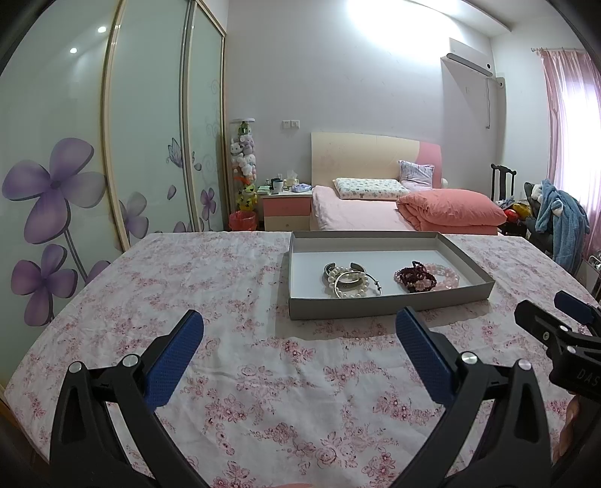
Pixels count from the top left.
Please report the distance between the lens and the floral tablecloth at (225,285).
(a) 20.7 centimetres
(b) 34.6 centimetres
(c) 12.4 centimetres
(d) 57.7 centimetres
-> b
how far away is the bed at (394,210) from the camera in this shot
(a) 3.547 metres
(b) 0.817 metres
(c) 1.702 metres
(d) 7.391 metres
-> c
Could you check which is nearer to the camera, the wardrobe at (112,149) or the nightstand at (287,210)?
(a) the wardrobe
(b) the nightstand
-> a
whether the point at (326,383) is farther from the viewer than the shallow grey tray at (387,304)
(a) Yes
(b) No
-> b
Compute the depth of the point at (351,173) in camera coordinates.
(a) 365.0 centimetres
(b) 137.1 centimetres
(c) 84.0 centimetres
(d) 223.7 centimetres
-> d
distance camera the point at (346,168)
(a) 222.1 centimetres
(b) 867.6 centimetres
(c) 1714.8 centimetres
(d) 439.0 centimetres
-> a
